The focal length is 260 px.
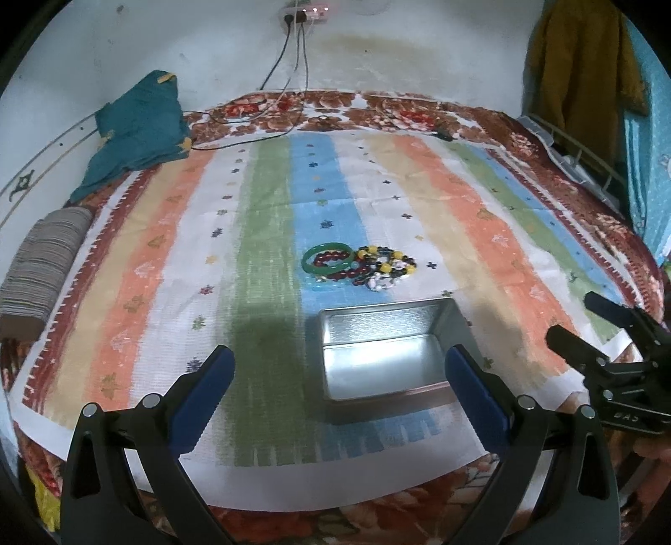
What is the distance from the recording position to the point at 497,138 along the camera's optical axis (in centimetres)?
85.2

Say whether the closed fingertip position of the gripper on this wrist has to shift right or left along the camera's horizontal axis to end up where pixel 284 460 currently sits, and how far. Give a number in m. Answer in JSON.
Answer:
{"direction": "left", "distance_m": 0.050}

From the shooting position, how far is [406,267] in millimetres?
362

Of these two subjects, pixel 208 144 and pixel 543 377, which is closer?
pixel 543 377

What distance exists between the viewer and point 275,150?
61.7 cm

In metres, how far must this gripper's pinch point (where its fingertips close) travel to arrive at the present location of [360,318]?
0.12

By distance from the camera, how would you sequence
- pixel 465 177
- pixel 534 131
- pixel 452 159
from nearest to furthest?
pixel 465 177 < pixel 452 159 < pixel 534 131

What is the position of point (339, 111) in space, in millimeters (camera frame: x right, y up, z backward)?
(-3, 614, -819)

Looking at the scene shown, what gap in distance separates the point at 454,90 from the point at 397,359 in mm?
1243

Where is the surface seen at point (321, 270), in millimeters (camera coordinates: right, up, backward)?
(-24, 8, -345)

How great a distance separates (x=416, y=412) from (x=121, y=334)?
0.38m

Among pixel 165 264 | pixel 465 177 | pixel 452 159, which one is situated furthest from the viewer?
pixel 452 159

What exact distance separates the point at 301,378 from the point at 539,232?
59.4 centimetres

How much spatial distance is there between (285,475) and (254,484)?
0.106 ft

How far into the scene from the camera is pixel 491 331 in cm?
28.8

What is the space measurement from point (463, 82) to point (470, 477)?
1380mm

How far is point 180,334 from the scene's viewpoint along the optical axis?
0.881 feet

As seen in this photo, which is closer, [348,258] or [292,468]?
[292,468]

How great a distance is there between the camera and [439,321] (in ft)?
0.89

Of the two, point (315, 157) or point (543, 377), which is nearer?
point (543, 377)

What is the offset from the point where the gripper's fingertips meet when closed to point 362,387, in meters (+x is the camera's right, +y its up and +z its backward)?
(0.024, -0.079, -0.116)

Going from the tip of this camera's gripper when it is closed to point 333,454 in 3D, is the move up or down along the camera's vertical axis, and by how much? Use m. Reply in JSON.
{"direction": "down", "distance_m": 0.128}

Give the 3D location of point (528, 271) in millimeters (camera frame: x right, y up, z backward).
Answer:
(342, 9, -378)

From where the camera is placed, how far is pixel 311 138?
26.92 inches

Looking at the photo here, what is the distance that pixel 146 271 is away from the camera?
0.33m

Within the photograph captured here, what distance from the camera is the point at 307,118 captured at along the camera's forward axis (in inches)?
30.80

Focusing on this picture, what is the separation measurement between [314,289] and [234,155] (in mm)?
502
